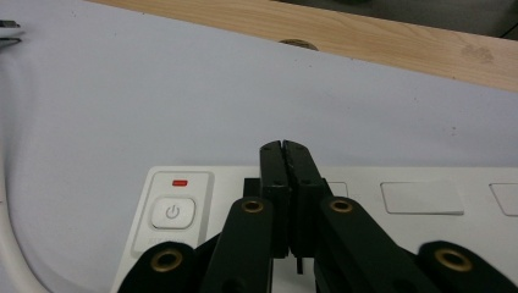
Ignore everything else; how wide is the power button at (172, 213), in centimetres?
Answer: approximately 1.3 centimetres
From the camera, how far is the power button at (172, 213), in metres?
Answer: approximately 0.110 metres
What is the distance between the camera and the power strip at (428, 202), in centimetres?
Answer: approximately 10.7 centimetres
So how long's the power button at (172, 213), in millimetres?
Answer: approximately 18 millimetres
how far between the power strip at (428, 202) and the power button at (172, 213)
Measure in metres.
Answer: approximately 0.105 metres
